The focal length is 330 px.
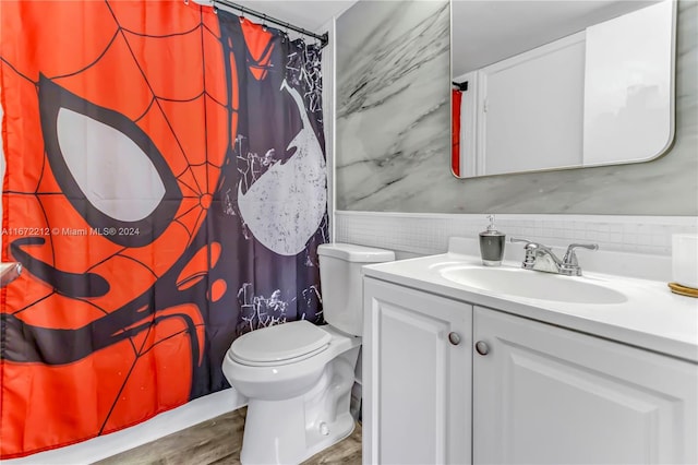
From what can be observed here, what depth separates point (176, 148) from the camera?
143cm

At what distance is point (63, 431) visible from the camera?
48.1 inches

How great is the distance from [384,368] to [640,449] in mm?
570

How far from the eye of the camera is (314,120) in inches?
74.2

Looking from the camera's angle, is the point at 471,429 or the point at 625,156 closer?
the point at 471,429

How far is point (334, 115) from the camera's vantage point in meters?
1.96

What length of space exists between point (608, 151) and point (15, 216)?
192 centimetres

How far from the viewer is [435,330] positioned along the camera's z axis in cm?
82

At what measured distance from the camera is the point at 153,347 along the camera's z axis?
140 centimetres

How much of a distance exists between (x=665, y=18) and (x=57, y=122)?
1921 millimetres

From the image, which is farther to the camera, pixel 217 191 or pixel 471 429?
pixel 217 191

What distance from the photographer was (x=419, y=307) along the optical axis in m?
0.85

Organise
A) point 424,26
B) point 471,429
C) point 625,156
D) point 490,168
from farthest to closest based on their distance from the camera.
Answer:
point 424,26 > point 490,168 > point 625,156 > point 471,429

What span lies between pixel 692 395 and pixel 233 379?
1.24 meters

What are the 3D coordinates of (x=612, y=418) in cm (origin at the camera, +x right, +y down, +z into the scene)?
(43, 31, 54)

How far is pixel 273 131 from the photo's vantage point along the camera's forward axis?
5.62ft

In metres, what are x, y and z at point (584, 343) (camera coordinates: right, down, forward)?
(0.41, 0.19, 0.57)

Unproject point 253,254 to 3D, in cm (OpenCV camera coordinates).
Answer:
(-48, 11, 166)

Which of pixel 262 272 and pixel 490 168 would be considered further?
pixel 262 272

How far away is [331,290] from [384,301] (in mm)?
675

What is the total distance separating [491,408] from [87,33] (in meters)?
1.80

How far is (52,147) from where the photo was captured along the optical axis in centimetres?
120

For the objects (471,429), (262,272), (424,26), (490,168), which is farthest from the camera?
(262,272)
